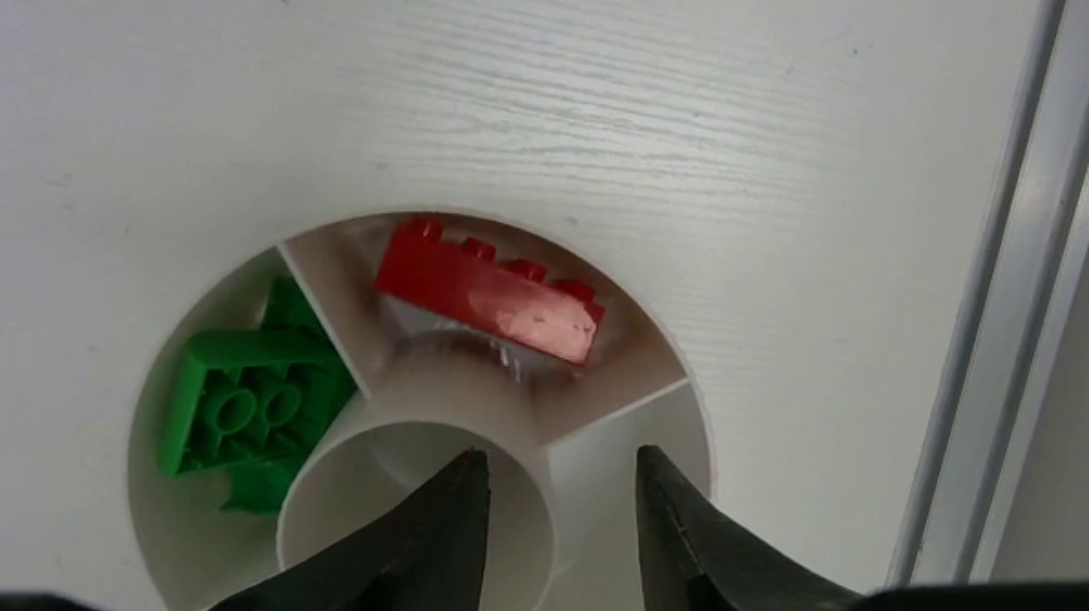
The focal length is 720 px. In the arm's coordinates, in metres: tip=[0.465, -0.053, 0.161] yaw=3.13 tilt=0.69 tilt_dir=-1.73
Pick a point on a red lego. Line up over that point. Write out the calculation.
Red lego: at (513, 289)
Going straight down, the gripper lands at: (551, 421)
Offset right in the image ≈ -0.008 m
Offset up in the image ≈ 0.033 m
Image right, in the arm's axes = (cos(yaw), sin(yaw)) = (cos(3.13), sin(3.13)) = (-1.000, 0.012)
Image up, in the arm's axes = (-sin(yaw), cos(yaw)) = (-0.012, -1.000)
Move = offset right × image right + offset up × image up = -0.008 × (-1.000, 0.012) + 0.033 × (-0.012, -1.000) = (0.008, -0.033) m
New position = tip + move = (0.465, -0.053) + (0.008, -0.033) = (0.473, -0.086) m
Length of the move = √(0.008² + (-0.033)²) = 0.034 m
Already lined up (within 0.02 m)? 0.034 ≥ 0.02, so no
